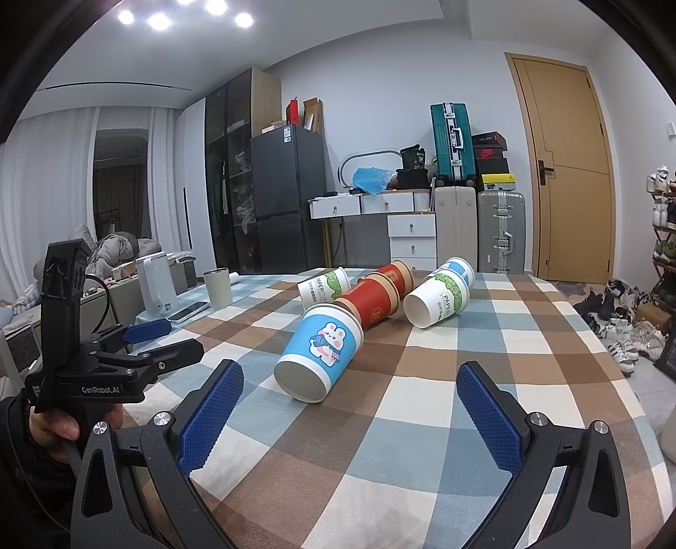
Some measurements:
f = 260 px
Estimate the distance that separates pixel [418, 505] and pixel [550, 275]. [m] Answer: Roughly 2.455 m
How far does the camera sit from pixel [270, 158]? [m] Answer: Roughly 1.970 m
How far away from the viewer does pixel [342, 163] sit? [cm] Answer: Roughly 217.9 cm
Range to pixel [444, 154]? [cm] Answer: Roughly 155.7 cm
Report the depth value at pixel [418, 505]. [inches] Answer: Roughly 4.6 in
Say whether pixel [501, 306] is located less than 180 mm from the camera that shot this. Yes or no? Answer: No
